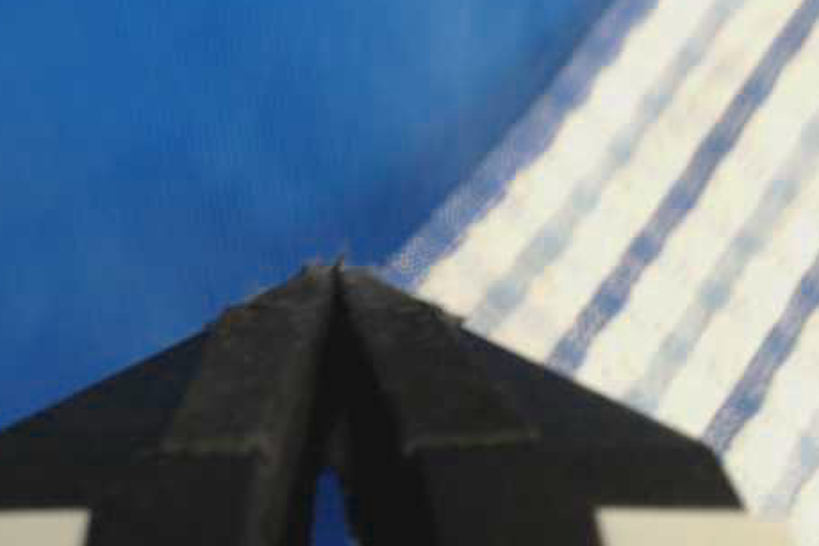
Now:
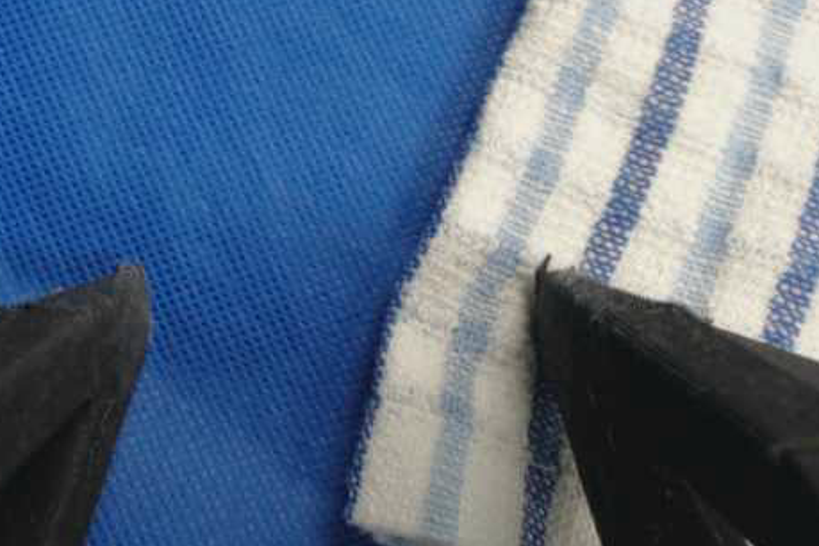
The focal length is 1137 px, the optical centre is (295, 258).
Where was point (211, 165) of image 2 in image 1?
out of view
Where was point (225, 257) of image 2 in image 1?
out of view
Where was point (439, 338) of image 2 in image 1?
out of view
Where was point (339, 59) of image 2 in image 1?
out of view
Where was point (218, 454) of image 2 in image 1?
out of view
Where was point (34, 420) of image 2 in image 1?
on the gripper
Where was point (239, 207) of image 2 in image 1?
out of view
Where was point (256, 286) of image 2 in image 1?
out of view
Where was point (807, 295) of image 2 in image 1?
out of view
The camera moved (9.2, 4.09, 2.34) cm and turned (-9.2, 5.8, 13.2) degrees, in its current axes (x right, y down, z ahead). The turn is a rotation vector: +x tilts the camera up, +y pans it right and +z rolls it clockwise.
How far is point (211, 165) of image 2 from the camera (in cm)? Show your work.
In image 1: out of view, so can't triangulate
Depth by eye ≈ 16.4 cm
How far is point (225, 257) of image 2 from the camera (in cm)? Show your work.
In image 1: out of view, so can't triangulate
Depth by eye ≈ 16.2 cm
